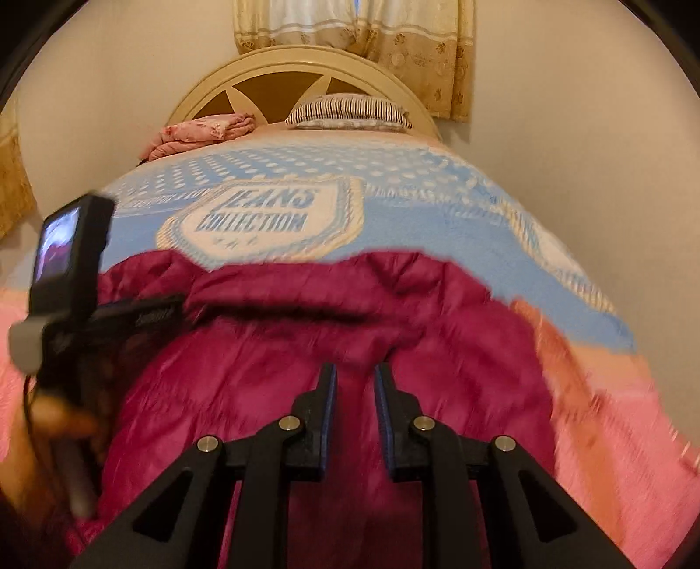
I'm trying to figure out how much farther back the point at (238, 118) is than the point at (480, 316). Any idea? 92.4 cm
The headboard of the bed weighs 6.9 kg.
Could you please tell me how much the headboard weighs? 6.9 kg
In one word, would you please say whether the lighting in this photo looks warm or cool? Warm
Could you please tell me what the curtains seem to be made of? The curtains seem to be made of fabric.
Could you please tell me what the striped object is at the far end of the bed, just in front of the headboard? It is a striped pillow.
